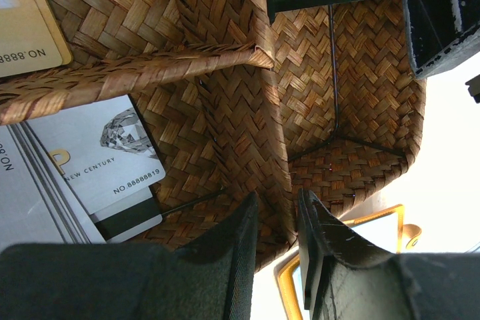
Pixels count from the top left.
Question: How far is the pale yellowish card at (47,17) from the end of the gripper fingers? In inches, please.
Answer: 5.1 in in a straight line.

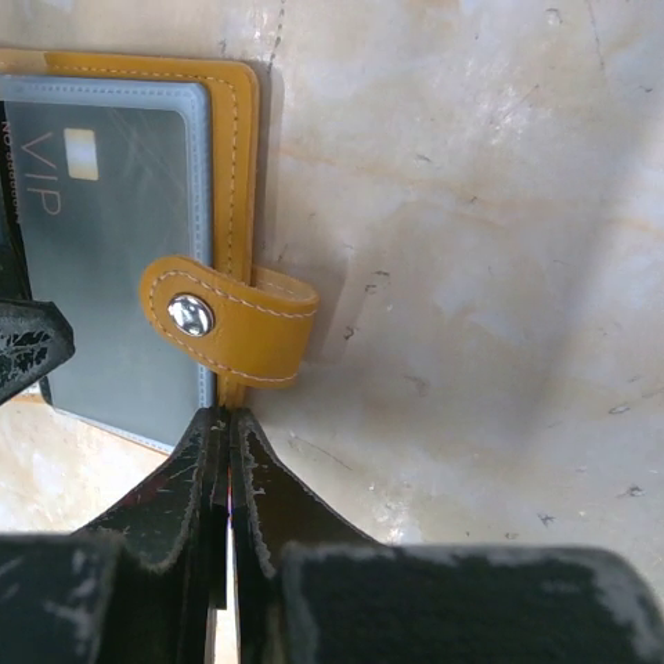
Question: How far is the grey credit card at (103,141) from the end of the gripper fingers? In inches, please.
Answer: 2.8 in in a straight line.

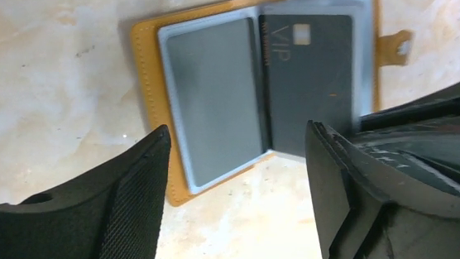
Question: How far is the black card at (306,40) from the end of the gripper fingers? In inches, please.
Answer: 2.5 in in a straight line.

